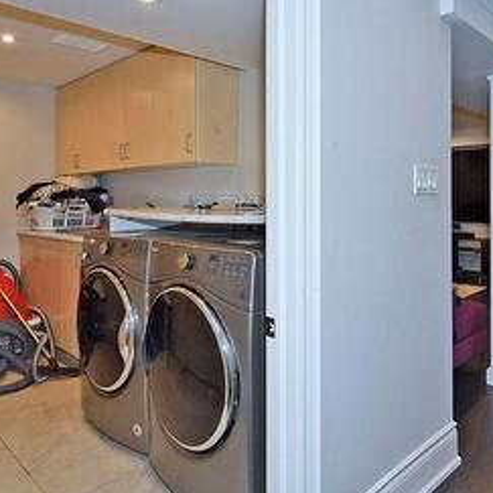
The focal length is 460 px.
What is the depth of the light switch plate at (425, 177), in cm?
186.5
